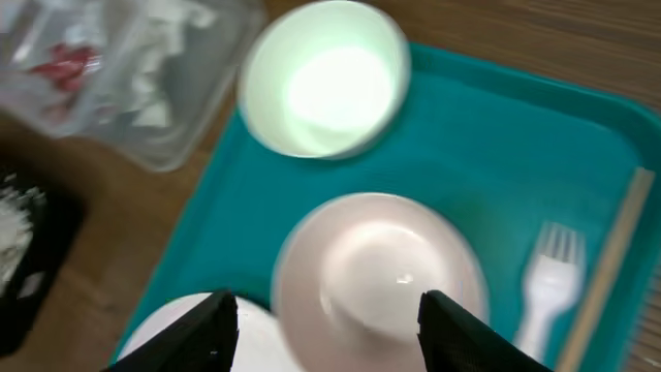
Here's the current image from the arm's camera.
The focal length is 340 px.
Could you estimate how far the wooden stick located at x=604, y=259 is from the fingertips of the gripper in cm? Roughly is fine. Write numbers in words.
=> twenty centimetres
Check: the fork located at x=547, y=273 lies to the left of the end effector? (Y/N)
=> N
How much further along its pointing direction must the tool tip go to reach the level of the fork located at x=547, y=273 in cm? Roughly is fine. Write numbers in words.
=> nine centimetres
